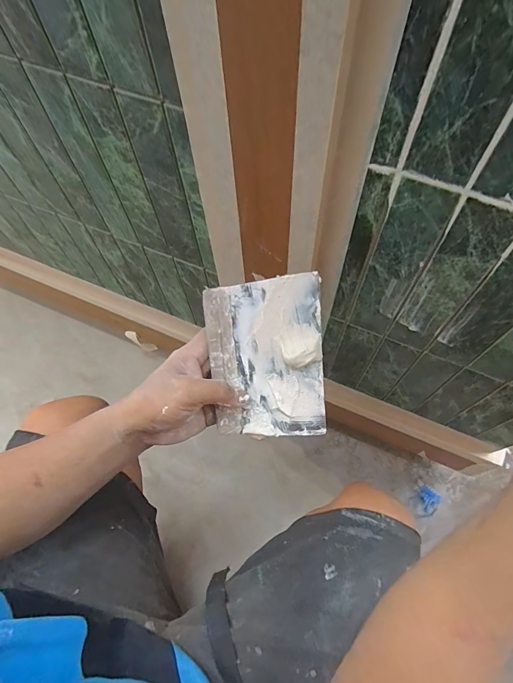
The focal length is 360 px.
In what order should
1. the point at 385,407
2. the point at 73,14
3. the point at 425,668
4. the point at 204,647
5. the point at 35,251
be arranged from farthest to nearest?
the point at 35,251, the point at 385,407, the point at 204,647, the point at 73,14, the point at 425,668

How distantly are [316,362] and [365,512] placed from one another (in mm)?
174

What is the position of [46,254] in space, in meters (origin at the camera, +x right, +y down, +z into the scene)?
(-0.362, -0.144, 0.662)

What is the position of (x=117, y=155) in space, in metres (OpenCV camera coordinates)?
(-0.135, -0.178, 0.382)

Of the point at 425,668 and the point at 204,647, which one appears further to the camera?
the point at 204,647

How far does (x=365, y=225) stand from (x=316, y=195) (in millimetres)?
51

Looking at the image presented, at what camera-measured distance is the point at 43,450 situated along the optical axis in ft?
1.051

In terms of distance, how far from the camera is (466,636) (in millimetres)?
205

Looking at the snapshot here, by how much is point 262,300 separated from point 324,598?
29.0 centimetres

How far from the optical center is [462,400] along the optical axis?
45.9 centimetres

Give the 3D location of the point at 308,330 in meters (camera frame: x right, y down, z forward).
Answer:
(0.046, -0.007, 0.313)

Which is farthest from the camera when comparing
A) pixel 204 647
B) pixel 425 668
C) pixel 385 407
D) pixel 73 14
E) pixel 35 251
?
pixel 35 251

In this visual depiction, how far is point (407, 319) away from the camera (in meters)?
0.381

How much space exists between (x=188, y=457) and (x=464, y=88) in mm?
665

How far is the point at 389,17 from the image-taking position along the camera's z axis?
20.5 centimetres

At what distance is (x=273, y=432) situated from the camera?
0.320m

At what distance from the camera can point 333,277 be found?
0.382 metres

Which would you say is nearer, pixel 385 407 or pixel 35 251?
pixel 385 407

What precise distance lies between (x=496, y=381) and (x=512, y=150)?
266 millimetres

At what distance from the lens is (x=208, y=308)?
31.6 cm

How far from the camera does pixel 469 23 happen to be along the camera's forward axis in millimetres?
193

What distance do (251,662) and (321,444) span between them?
0.421 metres

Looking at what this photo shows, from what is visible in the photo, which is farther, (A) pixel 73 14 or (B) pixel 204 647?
(B) pixel 204 647
